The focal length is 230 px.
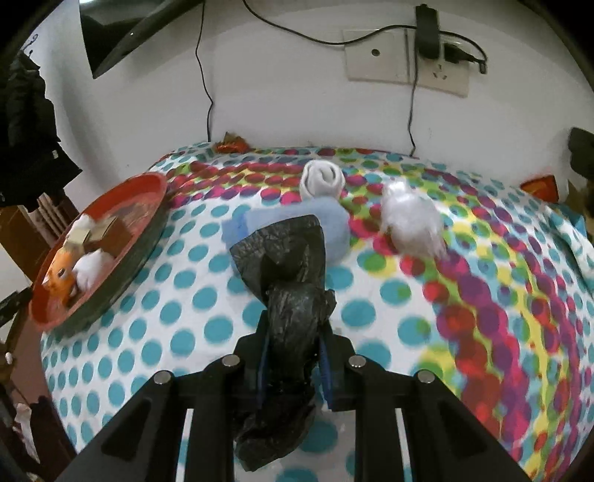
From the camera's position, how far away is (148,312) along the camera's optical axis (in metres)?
0.18

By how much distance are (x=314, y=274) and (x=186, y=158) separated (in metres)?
0.38

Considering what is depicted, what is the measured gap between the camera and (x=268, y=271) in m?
0.12

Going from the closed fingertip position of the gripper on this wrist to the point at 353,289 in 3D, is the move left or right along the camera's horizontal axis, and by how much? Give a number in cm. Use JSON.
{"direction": "right", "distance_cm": 4.4}

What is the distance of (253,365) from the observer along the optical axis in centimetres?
7.3

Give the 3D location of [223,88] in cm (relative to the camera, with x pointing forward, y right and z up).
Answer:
(31.7, -12.6, 30.3)

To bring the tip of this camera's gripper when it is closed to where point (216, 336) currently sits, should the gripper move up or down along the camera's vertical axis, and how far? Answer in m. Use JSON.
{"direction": "down", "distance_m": 0.024}

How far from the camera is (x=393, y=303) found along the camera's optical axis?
0.15m

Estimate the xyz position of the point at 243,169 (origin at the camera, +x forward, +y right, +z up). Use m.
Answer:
(0.327, -0.076, 0.132)

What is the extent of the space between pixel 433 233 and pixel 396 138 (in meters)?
0.21

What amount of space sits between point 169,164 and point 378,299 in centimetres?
42.7

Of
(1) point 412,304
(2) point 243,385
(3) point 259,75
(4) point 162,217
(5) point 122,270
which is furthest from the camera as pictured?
(3) point 259,75

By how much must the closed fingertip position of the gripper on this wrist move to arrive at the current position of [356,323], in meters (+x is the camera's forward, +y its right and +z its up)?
(0.019, 0.043, -0.010)

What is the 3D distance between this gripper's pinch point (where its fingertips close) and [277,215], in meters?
0.08

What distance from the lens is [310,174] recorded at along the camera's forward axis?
19.4 cm

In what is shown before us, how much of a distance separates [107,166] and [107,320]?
2.873ft

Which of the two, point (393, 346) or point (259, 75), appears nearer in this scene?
point (393, 346)

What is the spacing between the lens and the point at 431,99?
21.2cm

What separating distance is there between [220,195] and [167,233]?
0.09 m

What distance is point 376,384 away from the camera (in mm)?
61

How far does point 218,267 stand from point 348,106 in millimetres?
286

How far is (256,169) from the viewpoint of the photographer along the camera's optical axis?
1.055 feet

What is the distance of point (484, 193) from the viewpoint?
218 mm

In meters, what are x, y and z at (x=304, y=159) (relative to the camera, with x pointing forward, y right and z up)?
(0.323, 0.018, 0.147)

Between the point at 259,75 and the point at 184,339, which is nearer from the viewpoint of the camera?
the point at 184,339

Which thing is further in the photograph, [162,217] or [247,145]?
[247,145]

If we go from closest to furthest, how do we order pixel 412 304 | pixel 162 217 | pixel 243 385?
pixel 243 385 < pixel 412 304 < pixel 162 217
